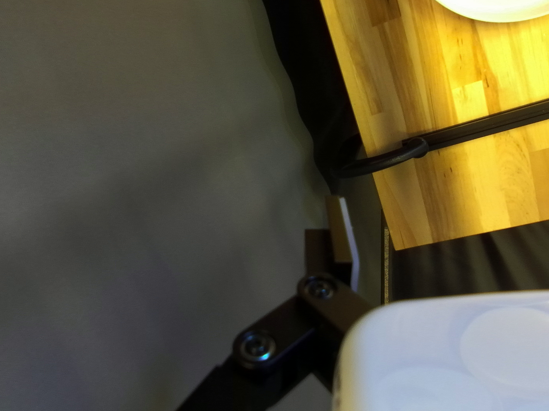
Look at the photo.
> Next, the distance between the surface at x=302, y=205 and the surface at x=283, y=280. Answer in a sentence.
They're about 4.6 inches apart.
> What's the distance to the surface at x=163, y=353 from the camera position? Tell me briefly.
Maybe 11.8 inches.
> Next, the distance between the surface at x=98, y=315 and the surface at x=121, y=102. Tell me briefly.
6.4 inches
> From this vantage point, how far off is the surface at x=302, y=205? Answer in a sentence.
The surface at x=302, y=205 sits about 21.0 inches away.
> From this vantage point, how far off is the surface at x=93, y=198? Tell me briefly.
Depth: 11.2 inches.
> what depth is the surface at x=121, y=102 at
Answer in a sentence.
The surface at x=121, y=102 sits about 12.8 inches away.
> what depth is the surface at x=177, y=373 at
Tell me briefly.
Maybe 12.1 inches.
